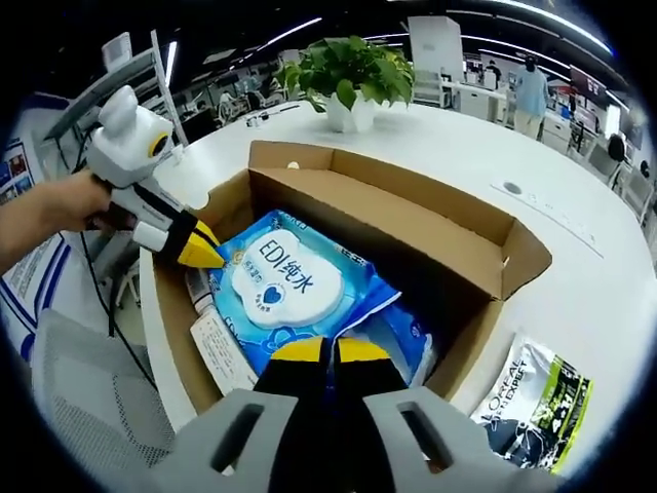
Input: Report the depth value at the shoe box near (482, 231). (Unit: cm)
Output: roughly 20.4 cm
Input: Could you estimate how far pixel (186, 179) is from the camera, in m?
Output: roughly 0.590 m
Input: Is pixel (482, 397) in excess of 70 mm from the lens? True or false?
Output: true
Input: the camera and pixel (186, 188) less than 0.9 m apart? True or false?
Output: true
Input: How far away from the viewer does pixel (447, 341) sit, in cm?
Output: roughly 12.0 cm
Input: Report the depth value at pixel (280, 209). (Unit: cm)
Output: roughly 23.3 cm
